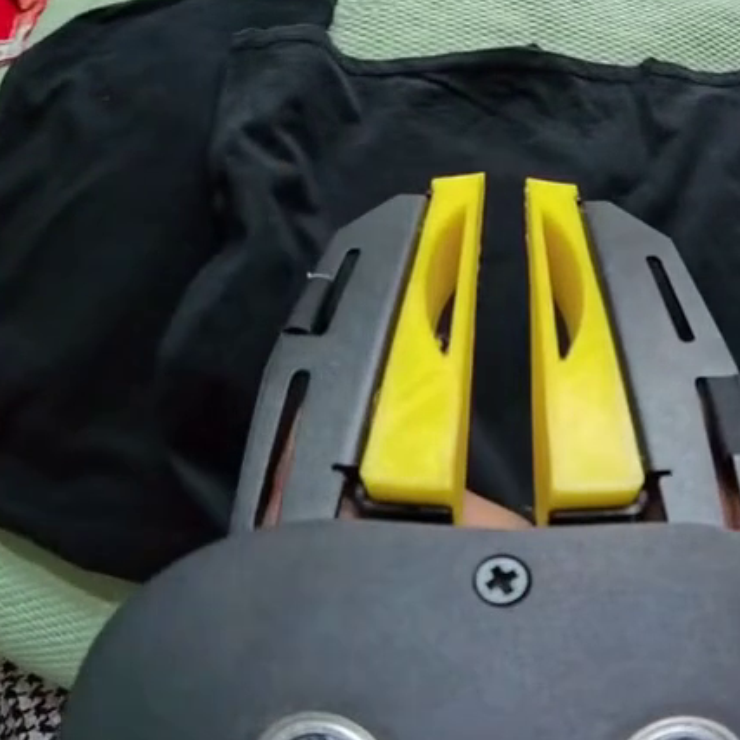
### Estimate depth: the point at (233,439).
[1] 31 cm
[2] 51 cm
1

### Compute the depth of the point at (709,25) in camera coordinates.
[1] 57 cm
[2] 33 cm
2

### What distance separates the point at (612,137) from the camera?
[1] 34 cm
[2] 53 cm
1

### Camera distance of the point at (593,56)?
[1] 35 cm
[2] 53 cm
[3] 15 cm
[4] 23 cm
1

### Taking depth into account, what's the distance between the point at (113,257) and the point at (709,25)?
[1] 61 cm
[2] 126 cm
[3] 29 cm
1

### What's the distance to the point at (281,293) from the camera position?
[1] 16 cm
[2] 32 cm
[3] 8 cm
2

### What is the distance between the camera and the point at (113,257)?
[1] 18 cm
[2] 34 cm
2

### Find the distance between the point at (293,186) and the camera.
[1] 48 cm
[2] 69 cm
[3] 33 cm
3

